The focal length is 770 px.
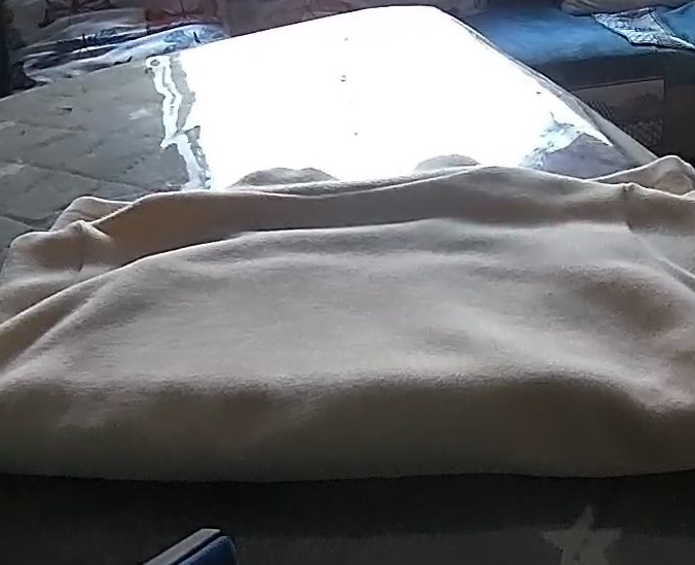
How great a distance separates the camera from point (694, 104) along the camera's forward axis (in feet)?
5.08

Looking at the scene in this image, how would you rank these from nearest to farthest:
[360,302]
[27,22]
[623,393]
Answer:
1. [623,393]
2. [360,302]
3. [27,22]

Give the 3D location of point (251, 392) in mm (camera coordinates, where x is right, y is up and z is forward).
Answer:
(-24, -26, 185)

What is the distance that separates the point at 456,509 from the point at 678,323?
0.07 meters

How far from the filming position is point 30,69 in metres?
1.69

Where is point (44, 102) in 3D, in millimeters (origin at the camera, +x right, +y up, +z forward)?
(-252, 149, 582)

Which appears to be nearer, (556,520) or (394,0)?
(556,520)

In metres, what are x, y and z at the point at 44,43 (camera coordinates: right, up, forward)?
(-0.770, 0.597, 1.743)

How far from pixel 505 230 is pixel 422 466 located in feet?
0.32

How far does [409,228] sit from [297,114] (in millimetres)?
216

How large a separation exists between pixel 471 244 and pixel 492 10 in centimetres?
185.3

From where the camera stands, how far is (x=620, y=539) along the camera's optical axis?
163 mm

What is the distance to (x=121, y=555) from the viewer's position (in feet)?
0.60

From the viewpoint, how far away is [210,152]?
0.42m

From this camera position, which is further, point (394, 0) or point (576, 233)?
point (394, 0)

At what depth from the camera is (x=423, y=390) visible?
0.575ft

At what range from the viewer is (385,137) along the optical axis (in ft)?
1.31

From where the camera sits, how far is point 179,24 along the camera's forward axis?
1.81 metres

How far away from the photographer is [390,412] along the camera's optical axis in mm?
175

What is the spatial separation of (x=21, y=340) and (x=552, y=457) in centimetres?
15.7

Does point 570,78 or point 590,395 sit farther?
point 570,78

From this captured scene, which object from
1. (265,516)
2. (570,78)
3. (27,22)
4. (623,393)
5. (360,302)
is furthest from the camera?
(27,22)

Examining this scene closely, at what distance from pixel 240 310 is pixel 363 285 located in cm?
3.7
